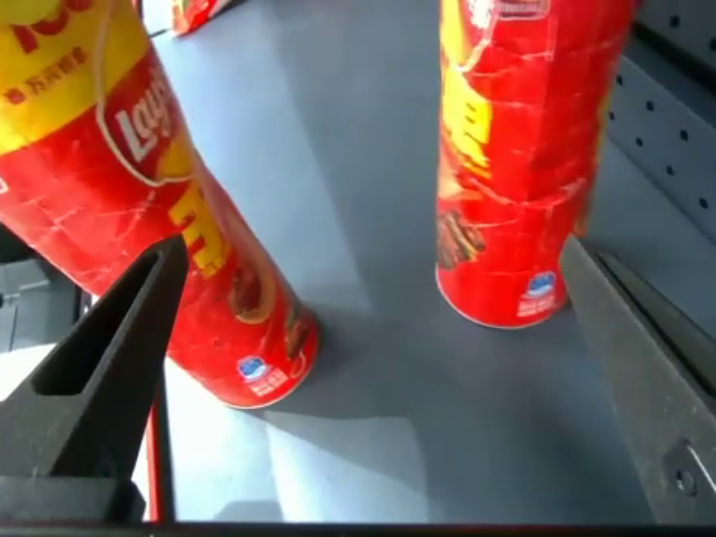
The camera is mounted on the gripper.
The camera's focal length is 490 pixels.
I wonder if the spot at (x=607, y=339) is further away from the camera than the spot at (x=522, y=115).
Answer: no
